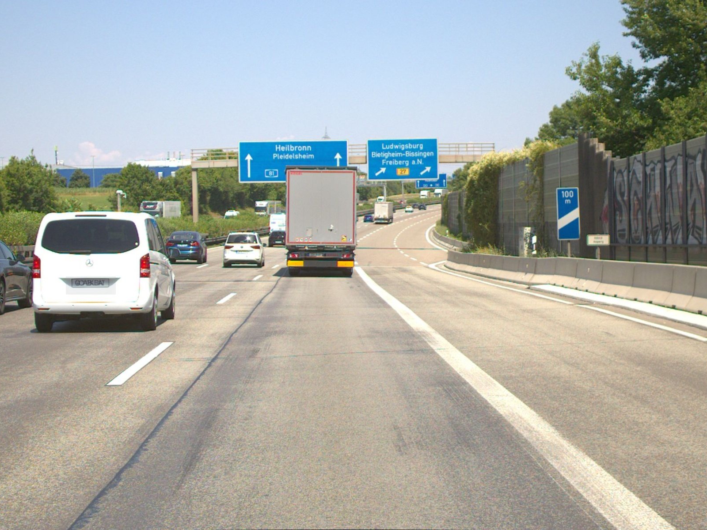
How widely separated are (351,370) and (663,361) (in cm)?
400

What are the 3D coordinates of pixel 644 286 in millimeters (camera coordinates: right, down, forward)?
(6093, 454, 31852)

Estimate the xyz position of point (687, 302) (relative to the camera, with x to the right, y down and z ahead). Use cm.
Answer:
(613, 68, 2788)

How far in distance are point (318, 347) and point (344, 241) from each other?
33101 mm

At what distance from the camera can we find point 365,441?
11350 mm

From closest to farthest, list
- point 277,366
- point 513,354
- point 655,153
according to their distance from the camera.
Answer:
1. point 277,366
2. point 513,354
3. point 655,153

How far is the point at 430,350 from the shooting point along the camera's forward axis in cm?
1990

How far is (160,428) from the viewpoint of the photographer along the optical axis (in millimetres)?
11894

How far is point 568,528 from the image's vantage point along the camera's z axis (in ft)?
25.9

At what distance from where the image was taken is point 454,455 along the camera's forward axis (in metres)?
10.5

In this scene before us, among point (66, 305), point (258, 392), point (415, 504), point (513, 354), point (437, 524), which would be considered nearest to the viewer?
point (437, 524)

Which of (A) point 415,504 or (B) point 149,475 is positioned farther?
(B) point 149,475

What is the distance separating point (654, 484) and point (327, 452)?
7.86 feet

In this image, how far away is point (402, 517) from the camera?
823 centimetres

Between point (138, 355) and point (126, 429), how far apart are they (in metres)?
7.13

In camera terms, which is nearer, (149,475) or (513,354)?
(149,475)

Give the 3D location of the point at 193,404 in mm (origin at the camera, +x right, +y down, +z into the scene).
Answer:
(-1418, 1229, 13390)

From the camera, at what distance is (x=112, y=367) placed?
57.2 ft

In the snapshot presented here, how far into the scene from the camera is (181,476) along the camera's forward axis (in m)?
9.55

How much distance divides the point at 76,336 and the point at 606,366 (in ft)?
28.3

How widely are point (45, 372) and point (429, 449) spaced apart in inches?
285

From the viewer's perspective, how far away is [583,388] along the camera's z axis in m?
15.0

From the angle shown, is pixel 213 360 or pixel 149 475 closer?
pixel 149 475
